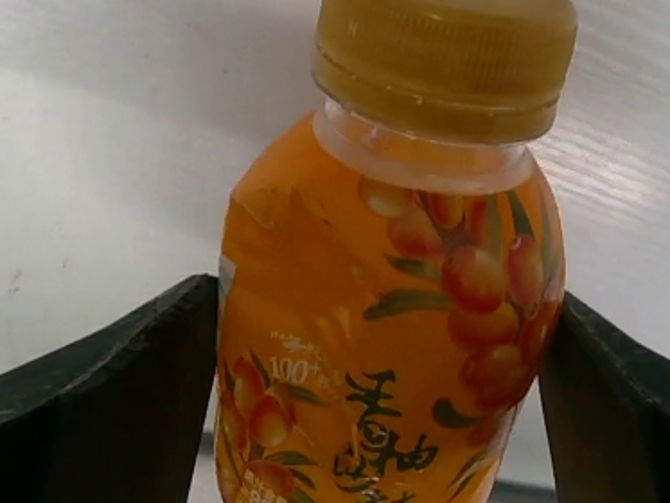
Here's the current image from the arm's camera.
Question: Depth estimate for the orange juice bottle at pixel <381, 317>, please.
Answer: Approx. 11.0 cm

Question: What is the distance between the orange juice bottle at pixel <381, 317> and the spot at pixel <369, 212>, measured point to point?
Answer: Approx. 1.6 cm

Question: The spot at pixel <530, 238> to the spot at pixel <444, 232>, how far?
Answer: Approx. 1.8 cm

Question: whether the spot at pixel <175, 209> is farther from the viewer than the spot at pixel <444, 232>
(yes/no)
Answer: Yes

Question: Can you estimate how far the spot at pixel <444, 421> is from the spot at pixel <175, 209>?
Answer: Approx. 10.6 cm

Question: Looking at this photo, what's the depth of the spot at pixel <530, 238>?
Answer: Approx. 11.5 cm

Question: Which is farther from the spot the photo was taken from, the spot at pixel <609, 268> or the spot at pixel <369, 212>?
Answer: The spot at pixel <609, 268>

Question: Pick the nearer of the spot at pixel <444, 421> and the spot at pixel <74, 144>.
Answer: The spot at pixel <444, 421>

